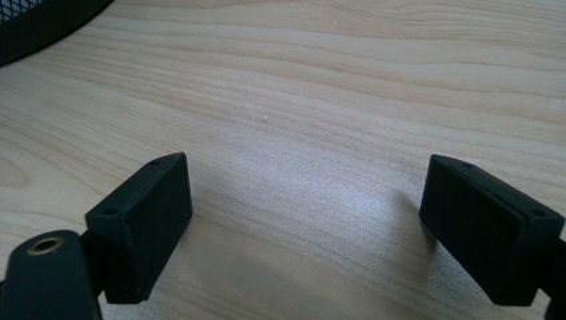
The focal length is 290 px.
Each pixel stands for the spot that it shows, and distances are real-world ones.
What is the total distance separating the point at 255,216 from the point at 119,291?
1.84 inches

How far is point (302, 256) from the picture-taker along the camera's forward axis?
0.310ft

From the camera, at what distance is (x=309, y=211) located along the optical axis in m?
0.10

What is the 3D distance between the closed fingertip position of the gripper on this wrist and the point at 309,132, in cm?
1.8

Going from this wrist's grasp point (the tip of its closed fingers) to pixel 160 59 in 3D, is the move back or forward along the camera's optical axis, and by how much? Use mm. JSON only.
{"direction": "forward", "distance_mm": 21}

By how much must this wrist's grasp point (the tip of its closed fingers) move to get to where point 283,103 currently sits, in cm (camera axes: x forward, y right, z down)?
(1.0, -0.8, -3.0)

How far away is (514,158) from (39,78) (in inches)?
7.96

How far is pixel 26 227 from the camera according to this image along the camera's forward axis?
0.321 ft

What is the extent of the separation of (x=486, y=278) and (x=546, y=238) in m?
0.02

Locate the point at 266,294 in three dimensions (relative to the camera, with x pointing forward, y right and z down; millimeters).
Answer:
(89, -5, 42)

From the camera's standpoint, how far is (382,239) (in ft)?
0.32

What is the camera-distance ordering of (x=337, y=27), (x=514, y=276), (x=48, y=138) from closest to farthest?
1. (x=514, y=276)
2. (x=48, y=138)
3. (x=337, y=27)

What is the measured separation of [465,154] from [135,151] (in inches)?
5.04

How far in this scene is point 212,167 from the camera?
10.9cm

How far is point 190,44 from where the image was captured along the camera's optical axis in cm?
13.8

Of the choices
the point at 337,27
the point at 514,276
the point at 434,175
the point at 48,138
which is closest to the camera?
the point at 514,276

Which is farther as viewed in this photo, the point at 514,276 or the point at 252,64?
the point at 252,64

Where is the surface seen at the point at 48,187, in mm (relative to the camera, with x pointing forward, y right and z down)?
(104, -85, 10)

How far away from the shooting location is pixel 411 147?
114 millimetres

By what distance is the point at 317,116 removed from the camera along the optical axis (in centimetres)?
12.0

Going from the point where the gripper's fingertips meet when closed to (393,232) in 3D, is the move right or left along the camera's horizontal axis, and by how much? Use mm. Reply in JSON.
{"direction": "right", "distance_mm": 29}

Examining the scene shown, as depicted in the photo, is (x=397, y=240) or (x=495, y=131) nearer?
(x=397, y=240)

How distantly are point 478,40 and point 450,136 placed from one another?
63 millimetres

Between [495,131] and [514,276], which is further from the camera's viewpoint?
[495,131]

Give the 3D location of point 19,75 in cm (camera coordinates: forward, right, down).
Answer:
(12.8, -11.7, -3.8)

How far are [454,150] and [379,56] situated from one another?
54 millimetres

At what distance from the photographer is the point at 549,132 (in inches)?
4.63
